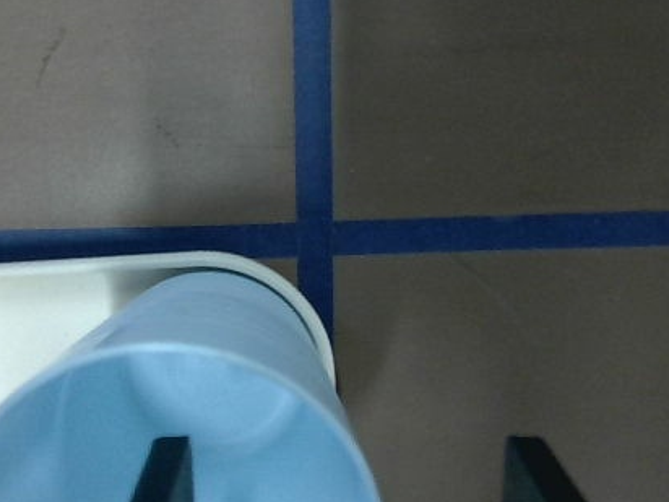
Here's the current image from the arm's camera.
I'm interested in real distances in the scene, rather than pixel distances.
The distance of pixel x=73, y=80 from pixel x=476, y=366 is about 13.7 cm.
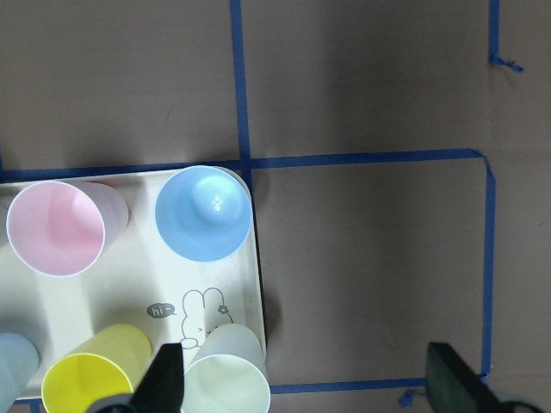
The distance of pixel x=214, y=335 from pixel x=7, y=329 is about 22.0 cm.
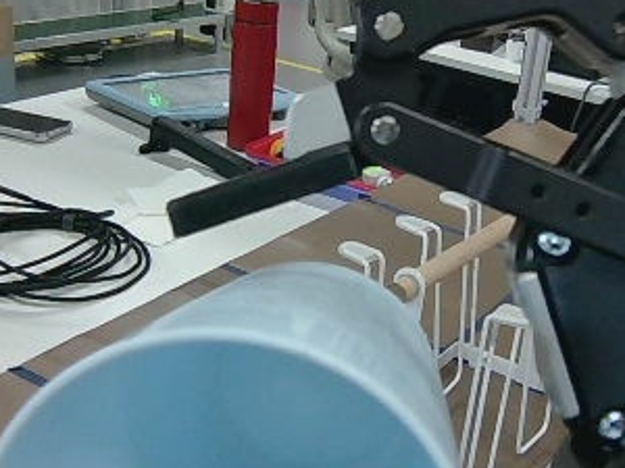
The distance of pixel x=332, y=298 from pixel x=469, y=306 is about 68.8 cm.
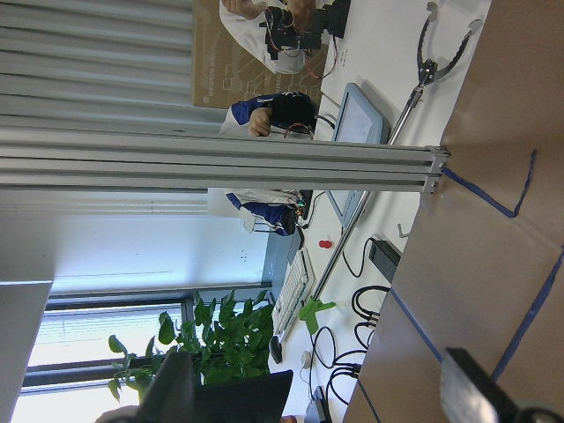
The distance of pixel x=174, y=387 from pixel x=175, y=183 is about 39.0 cm.
